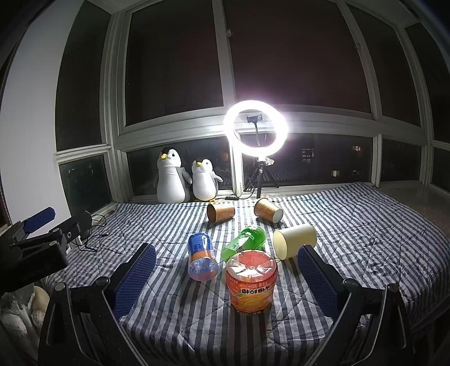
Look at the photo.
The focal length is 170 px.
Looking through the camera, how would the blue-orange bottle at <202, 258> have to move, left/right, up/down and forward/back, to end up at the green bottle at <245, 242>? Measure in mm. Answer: Right 93mm / up 18mm / forward 57mm
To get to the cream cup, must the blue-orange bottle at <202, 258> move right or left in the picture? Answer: Right
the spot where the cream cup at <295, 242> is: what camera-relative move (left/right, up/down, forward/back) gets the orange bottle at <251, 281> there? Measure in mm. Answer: Right 126mm / up 16mm / forward 142mm
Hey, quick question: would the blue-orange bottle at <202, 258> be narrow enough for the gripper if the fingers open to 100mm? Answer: Yes
